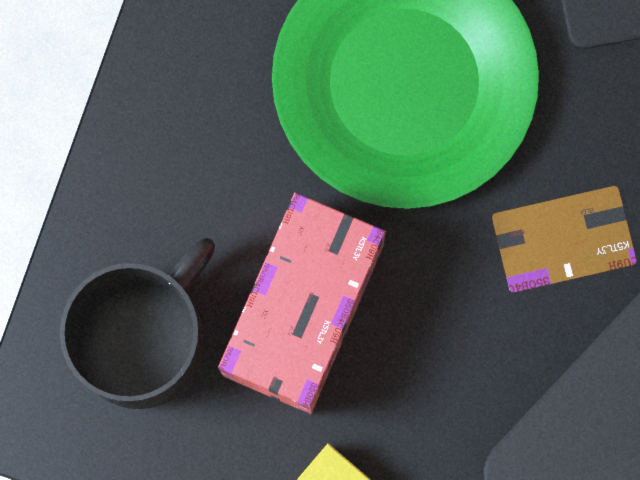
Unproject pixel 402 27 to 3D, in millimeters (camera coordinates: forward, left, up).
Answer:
(1537, -55, 142)

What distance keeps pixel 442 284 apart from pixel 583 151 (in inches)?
5.09

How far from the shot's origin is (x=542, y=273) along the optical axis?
1517 mm

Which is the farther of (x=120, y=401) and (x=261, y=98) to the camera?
(x=261, y=98)

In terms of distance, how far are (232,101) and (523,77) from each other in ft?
0.635

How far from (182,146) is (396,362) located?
0.662ft

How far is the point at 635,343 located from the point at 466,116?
186 millimetres

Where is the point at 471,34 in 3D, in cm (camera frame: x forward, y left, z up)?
(153.3, -10.1, 13.7)

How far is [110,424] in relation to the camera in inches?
59.28

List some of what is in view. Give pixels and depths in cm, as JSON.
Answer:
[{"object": "plate", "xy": [405, 94], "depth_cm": 153.0}, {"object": "box", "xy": [302, 303], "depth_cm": 144.0}]

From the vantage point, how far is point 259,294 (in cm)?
144.1

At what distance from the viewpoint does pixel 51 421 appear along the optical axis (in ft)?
4.942

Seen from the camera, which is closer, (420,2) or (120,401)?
(120,401)

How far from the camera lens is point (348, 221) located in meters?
1.447

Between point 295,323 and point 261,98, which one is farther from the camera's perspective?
point 261,98

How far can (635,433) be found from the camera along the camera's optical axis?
1.493m

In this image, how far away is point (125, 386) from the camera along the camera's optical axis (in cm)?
150.5

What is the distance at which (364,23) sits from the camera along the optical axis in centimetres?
153.7
